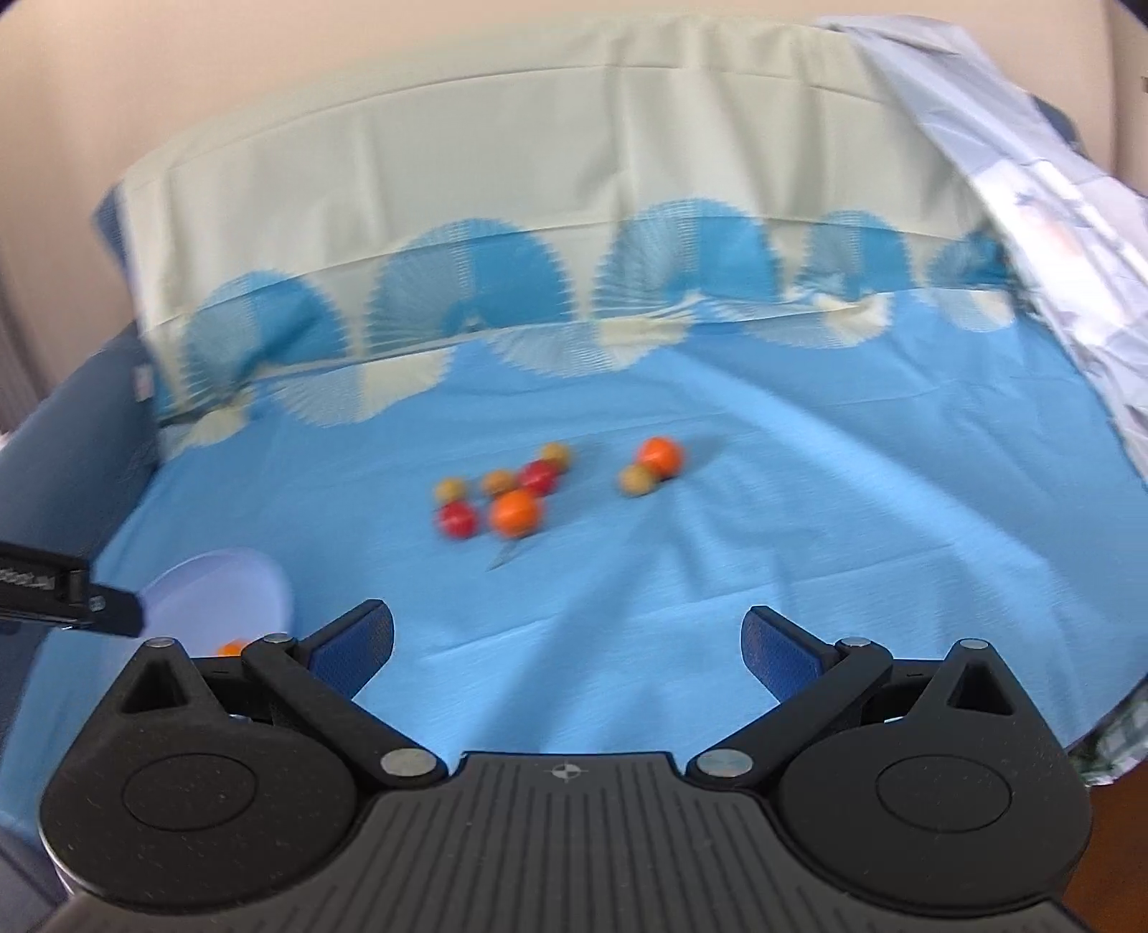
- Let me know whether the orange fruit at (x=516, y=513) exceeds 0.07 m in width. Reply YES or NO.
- NO
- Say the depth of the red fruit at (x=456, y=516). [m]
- Approximately 0.421 m
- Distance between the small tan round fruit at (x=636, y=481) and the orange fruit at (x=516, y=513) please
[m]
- Approximately 0.102 m
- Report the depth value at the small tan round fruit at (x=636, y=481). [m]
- Approximately 0.436 m
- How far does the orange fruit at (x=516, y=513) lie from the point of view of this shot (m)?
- Approximately 0.406 m
